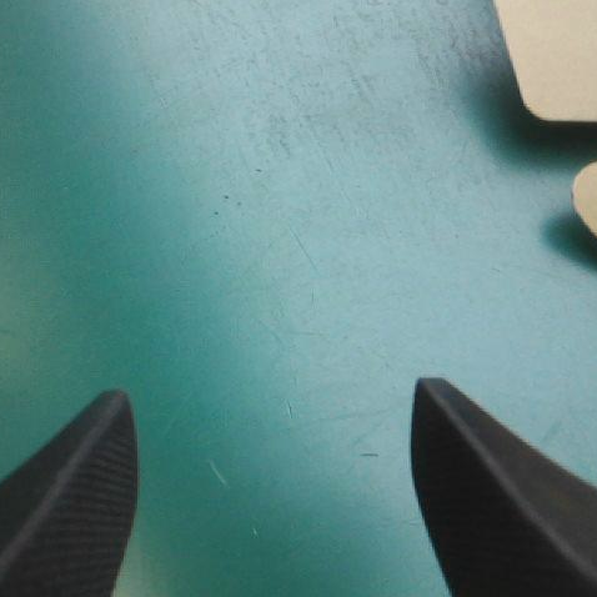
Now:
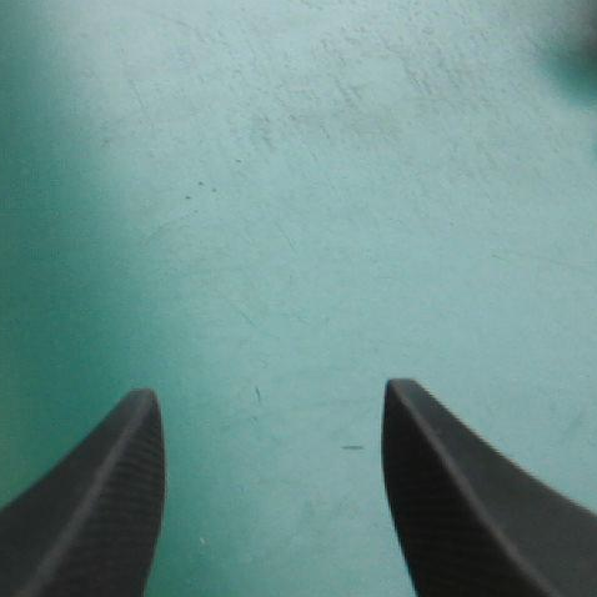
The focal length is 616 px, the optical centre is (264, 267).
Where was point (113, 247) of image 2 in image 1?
[153, 269]
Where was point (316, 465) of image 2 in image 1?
[339, 470]
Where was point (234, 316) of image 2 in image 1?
[265, 336]
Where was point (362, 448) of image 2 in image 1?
[377, 456]
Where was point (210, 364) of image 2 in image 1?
[248, 381]
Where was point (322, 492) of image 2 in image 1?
[345, 493]
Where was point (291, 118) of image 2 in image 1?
[307, 117]
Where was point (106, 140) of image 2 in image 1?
[133, 149]
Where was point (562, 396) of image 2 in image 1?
[543, 406]
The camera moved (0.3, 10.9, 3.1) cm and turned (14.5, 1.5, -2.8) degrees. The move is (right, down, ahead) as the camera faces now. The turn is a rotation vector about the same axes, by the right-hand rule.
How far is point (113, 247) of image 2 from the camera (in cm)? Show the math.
In image 1: (153, 269)
Lens distortion: small
With the camera's turn undone = (153, 269) rotated by (-14.5, -1.5, 2.8) degrees = (128, 423)
Shift in y = 423 - 247 = 176 px
Pixels from centre = 423 - 267 = 156 px
Depth = (focal length · move down - pixels from centre · move ahead) / shift = (616 · 10.9 - 156 · 3.1) / 176 = (6714.4 - 483.6) / 176 = 6230.8 / 176 = 35.4 cm
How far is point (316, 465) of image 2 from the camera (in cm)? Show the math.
In image 1: (339, 470)
Lens distortion: small
With the camera's turn undone = (339, 470) rotated by (-14.5, -1.5, 2.8) degrees = (316, 666)
Shift in y = 666 - 465 = 201 px
Pixels from centre = 666 - 267 = 399 px
Depth = (focal length · move down - pixels from centre · move ahead) / shift = (616 · 10.9 - 399 · 3.1) / 201 = (6714.4 - 1236.9) / 201 = 5477.5 / 201 = 27.3 cm
